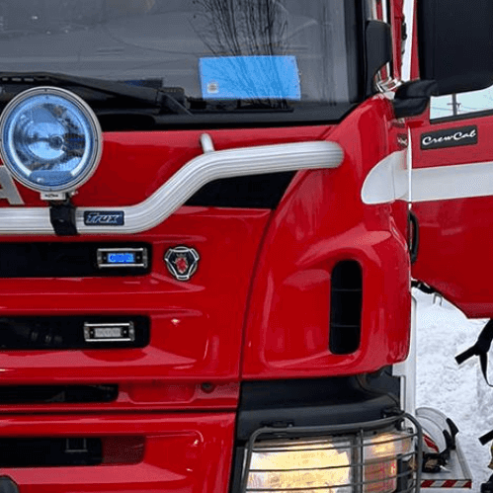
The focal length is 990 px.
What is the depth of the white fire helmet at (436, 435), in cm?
534.8
